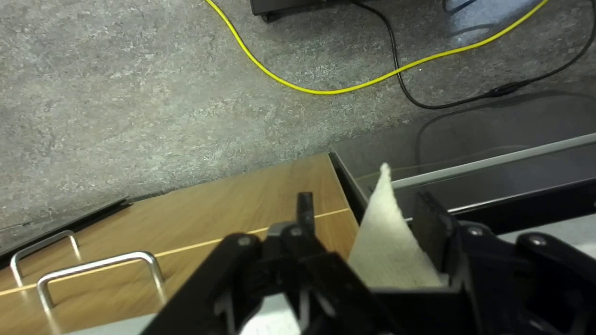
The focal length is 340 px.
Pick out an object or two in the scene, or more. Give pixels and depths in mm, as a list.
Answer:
- towel (392, 246): 140 mm

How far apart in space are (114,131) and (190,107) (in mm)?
261

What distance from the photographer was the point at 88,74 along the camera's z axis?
41.85 inches

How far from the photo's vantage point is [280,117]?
1.048 metres

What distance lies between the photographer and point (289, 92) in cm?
103.6

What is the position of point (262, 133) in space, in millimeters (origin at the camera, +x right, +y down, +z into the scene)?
(-113, -107, 1059)

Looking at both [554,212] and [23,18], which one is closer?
[554,212]

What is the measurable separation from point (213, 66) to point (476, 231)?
40.38 inches

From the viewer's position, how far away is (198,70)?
3.422 ft

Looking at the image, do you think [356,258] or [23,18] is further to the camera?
[23,18]

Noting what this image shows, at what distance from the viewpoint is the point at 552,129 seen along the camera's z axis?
0.378 m

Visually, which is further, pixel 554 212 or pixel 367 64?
pixel 367 64

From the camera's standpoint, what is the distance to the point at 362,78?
101.4 centimetres

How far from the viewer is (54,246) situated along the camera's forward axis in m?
0.586

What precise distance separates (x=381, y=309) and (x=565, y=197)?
0.189 meters

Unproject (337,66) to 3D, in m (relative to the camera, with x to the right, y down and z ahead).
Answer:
(0.115, -0.302, 1.014)

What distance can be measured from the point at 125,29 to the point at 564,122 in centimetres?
111.1

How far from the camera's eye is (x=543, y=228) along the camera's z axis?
178 millimetres
